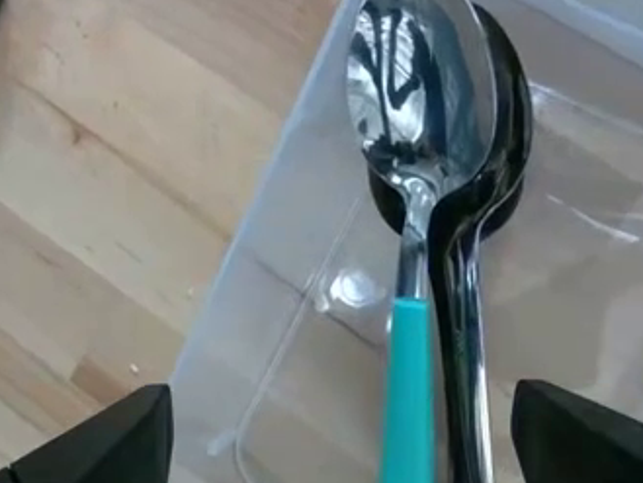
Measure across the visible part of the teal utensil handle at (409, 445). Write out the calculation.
Physical size ≈ 1.6 cm
Edges: (384, 444), (434, 447)
Size in pixels = √((434 − 384)² + (447 − 444)²) = 50 px
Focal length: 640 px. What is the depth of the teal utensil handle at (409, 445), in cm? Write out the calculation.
Depth = focal length × physical size / size in pixels = 640 × 1.6 / 50 = 20.5 cm
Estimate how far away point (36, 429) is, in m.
0.263
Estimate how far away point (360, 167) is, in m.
0.228
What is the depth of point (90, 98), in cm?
24.9
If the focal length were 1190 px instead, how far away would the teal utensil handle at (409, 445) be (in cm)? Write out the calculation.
Depth = focal length × physical size / size in pixels = 1190 × 1.6 / 50 = 38.1 cm
